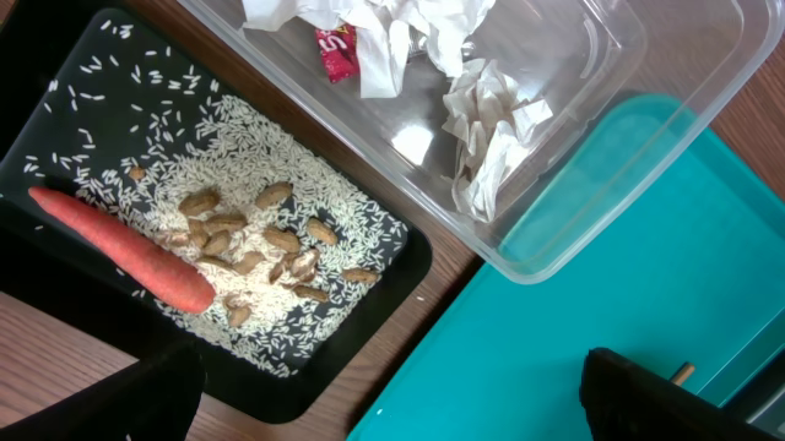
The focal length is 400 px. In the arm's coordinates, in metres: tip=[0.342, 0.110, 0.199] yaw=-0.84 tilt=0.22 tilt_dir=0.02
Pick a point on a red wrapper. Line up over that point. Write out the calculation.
Red wrapper: pixel (336, 41)
Spot straight below the gripper: (351, 188)
Error right in the picture ≈ -0.009 m
Error up in the picture ≈ 0.094 m
Picture right, in the arm's axes = (cos(yaw), sin(yaw)) = (cos(-0.84), sin(-0.84)) = (0.667, -0.745)
Picture up, in the arm's axes = (-sin(yaw), cos(yaw)) = (0.745, 0.667)
Move = error right · picture right + error up · picture up = -0.009 · (0.667, -0.745) + 0.094 · (0.745, 0.667) = (0.064, 0.069) m
Goal = tip + move = (0.342, 0.110) + (0.064, 0.069) = (0.406, 0.179) m
Distance to move = √(0.064² + 0.069²) = 0.094 m
Lined up to begin with (within 0.02 m)? 0.094 ≥ 0.02, so no
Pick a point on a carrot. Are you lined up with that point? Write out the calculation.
Carrot: pixel (167, 276)
Spot straight below the gripper: (351, 188)
Error right in the picture ≈ -0.127 m
Error up in the picture ≈ -0.054 m
Picture right, in the arm's axes = (cos(yaw), sin(yaw)) = (cos(-0.84), sin(-0.84)) = (0.667, -0.745)
Picture up, in the arm's axes = (-sin(yaw), cos(yaw)) = (0.745, 0.667)
Move = error right · picture right + error up · picture up = -0.127 · (0.667, -0.745) + (-0.054) · (0.745, 0.667) = (-0.125, 0.059) m
Goal = tip + move = (0.342, 0.110) + (-0.125, 0.059) = (0.217, 0.169) m
Distance to move = √((-0.125)² + 0.059²) = 0.138 m
Lined up (within 0.02 m)? 0.138 ≥ 0.02, so no
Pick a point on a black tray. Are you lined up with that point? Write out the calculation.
Black tray: pixel (58, 277)
Spot straight below the gripper: (351, 188)
Error right in the picture ≈ -0.202 m
Error up in the picture ≈ -0.056 m
Picture right, in the arm's axes = (cos(yaw), sin(yaw)) = (cos(-0.84), sin(-0.84)) = (0.667, -0.745)
Picture up, in the arm's axes = (-sin(yaw), cos(yaw)) = (0.745, 0.667)
Move = error right · picture right + error up · picture up = -0.202 · (0.667, -0.745) + (-0.056) · (0.745, 0.667) = (-0.176, 0.113) m
Goal = tip + move = (0.342, 0.110) + (-0.176, 0.113) = (0.166, 0.223) m
Distance to move = √((-0.176)² + 0.113²) = 0.209 m
Lined up (within 0.02 m)? 0.209 ≥ 0.02, so no
